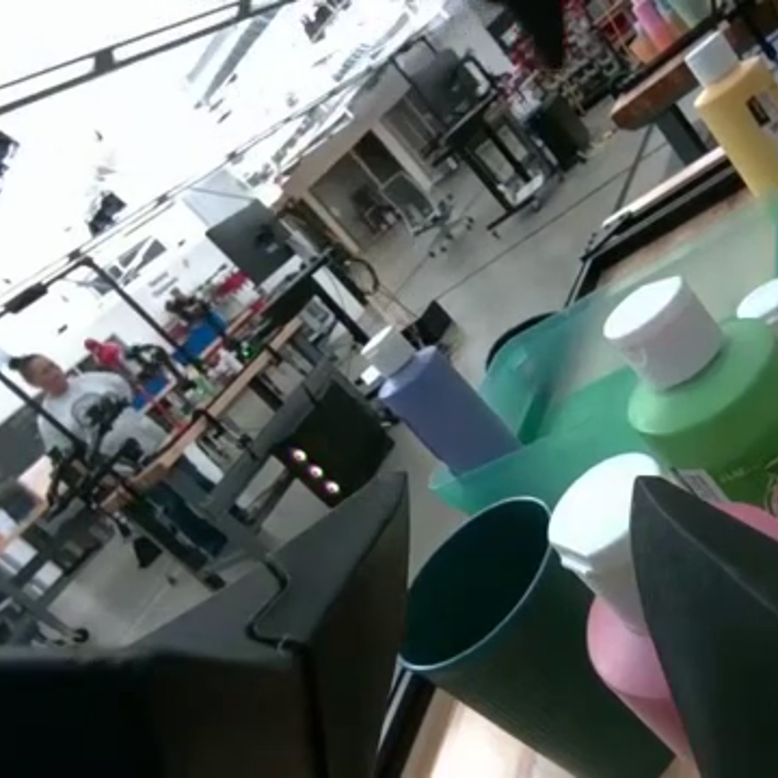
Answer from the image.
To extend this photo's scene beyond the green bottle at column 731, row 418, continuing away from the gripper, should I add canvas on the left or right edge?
Right

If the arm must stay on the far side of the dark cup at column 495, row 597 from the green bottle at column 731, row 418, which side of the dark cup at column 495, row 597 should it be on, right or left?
Left

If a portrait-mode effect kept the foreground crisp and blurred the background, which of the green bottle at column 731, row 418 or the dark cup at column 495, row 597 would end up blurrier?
The dark cup

